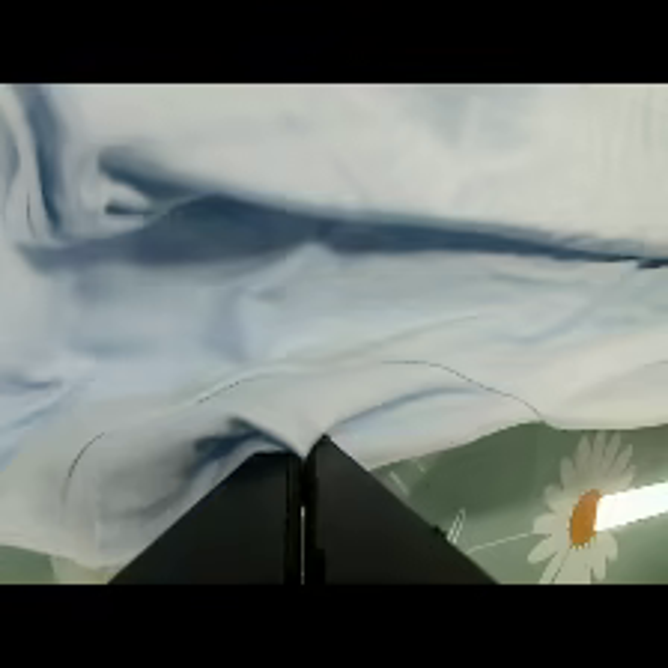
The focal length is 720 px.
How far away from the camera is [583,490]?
469 millimetres

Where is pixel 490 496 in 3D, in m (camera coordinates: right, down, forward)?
(0.102, 0.086, 0.407)

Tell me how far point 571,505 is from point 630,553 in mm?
106

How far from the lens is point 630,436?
0.493 meters

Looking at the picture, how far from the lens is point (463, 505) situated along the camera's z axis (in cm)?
39.4

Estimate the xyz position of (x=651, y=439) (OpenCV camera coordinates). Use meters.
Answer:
(0.245, 0.068, 0.516)

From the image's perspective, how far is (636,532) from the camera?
1.732ft

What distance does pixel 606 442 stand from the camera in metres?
0.476

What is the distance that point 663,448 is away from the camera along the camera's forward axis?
0.530 metres

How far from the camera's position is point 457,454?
0.382 m

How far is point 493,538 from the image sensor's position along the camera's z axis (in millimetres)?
417

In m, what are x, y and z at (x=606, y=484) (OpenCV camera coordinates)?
(0.201, 0.095, 0.487)

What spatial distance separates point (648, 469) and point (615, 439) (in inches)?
2.37

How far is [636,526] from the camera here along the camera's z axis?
526mm
